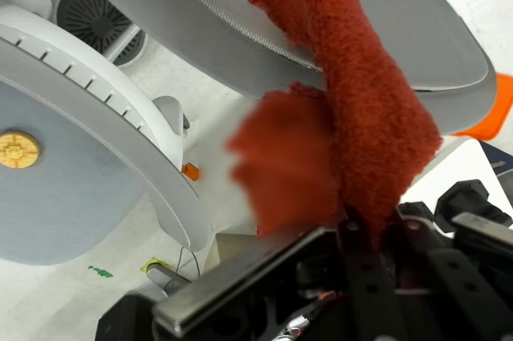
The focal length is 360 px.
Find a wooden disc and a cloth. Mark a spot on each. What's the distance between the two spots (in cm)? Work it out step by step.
Wooden disc: pixel (15, 149), depth ~ 69.3 cm
Cloth: pixel (367, 111), depth ~ 14.6 cm
Gap in the image plane ~ 58.5 cm
Depth gap = 69.3 - 14.6 = 54.7 cm
Total distance = sqrt(gap in the image plane**2 + depth gap**2) = sqrt(58.5**2 + 54.7**2) = 80.1 cm
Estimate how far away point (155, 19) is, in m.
0.227
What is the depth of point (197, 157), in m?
1.288
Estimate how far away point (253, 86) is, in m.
0.263
